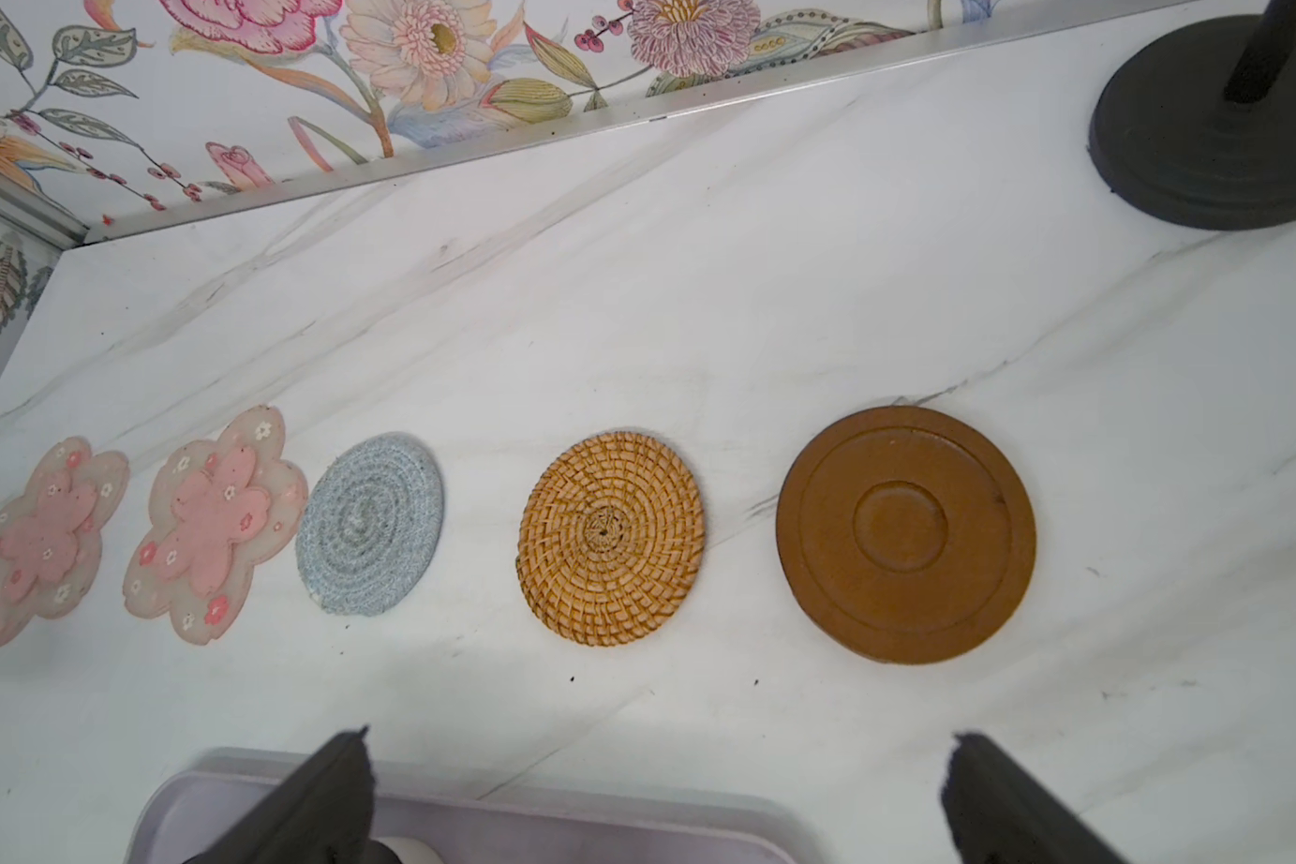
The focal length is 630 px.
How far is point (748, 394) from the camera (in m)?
0.341
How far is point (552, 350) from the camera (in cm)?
39.7
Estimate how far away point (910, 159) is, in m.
0.362
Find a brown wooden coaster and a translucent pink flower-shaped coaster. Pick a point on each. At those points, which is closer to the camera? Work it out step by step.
Brown wooden coaster: at (906, 519), depth ≈ 28.5 cm
Translucent pink flower-shaped coaster: at (225, 503), depth ≈ 43.9 cm
Depths: 28.5 < 43.9
Answer: brown wooden coaster
